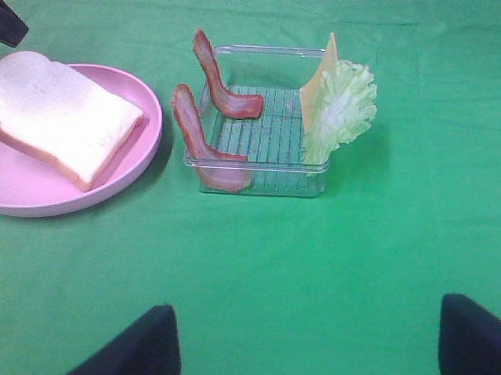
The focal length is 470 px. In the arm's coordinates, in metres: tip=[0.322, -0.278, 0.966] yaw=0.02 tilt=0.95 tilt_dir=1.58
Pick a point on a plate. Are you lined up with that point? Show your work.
Plate: at (34, 191)
Going straight down, the gripper lands: below the image
Error right in the image ≈ -0.235 m
Error up in the image ≈ 0.222 m
Image right, in the arm's axes = (cos(yaw), sin(yaw)) = (cos(0.02), sin(0.02)) = (1.000, 0.020)
Image up, in the arm's axes = (-sin(yaw), cos(yaw)) = (-0.020, 1.000)
Move = error right · image right + error up · image up = -0.235 · (1.000, 0.020) + 0.222 · (-0.020, 1.000) = (-0.239, 0.217) m
Target = tip + move = (0.322, -0.278) + (-0.239, 0.217) = (0.083, -0.061) m
Length of the move = √((-0.239)² + 0.217²) = 0.323 m
Lined up (within 0.02 m)? 0.323 ≥ 0.02, so no
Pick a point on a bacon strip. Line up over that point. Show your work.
Bacon strip: at (233, 106)
Going straight down, the gripper lands: below the image
Error right in the image ≈ -0.061 m
Error up in the image ≈ 0.353 m
Image right, in the arm's axes = (cos(yaw), sin(yaw)) = (cos(0.02), sin(0.02)) = (1.000, 0.020)
Image up, in the arm's axes = (-sin(yaw), cos(yaw)) = (-0.020, 1.000)
Move = error right · image right + error up · image up = -0.061 · (1.000, 0.020) + 0.353 · (-0.020, 1.000) = (-0.068, 0.352) m
Target = tip + move = (0.322, -0.278) + (-0.068, 0.352) = (0.254, 0.074) m
Length of the move = √((-0.068)² + 0.352²) = 0.359 m
Lined up to begin with (within 0.02 m)? 0.359 ≥ 0.02, so no
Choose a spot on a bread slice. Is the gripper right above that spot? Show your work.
Bread slice: at (60, 117)
Going straight down, the gripper lands: below the image
Error right in the image ≈ -0.228 m
Error up in the image ≈ 0.302 m
Image right, in the arm's axes = (cos(yaw), sin(yaw)) = (cos(0.02), sin(0.02)) = (1.000, 0.020)
Image up, in the arm's axes = (-sin(yaw), cos(yaw)) = (-0.020, 1.000)
Move = error right · image right + error up · image up = -0.228 · (1.000, 0.020) + 0.302 · (-0.020, 1.000) = (-0.234, 0.297) m
Target = tip + move = (0.322, -0.278) + (-0.234, 0.297) = (0.088, 0.019) m
Length of the move = √((-0.234)² + 0.297²) = 0.378 m
Lined up (within 0.02 m)? 0.378 ≥ 0.02, so no
